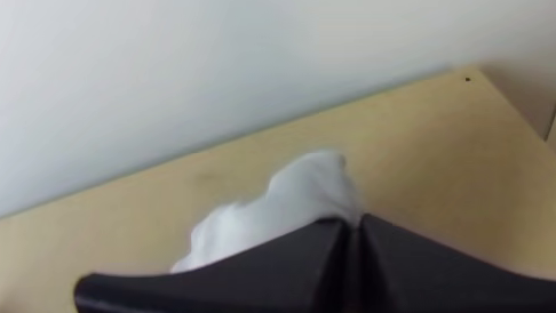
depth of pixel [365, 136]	37 centimetres
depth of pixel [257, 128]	46 centimetres
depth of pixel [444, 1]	39 centimetres
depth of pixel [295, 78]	42 centimetres
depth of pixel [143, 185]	40 centimetres
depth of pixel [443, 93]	38 centimetres
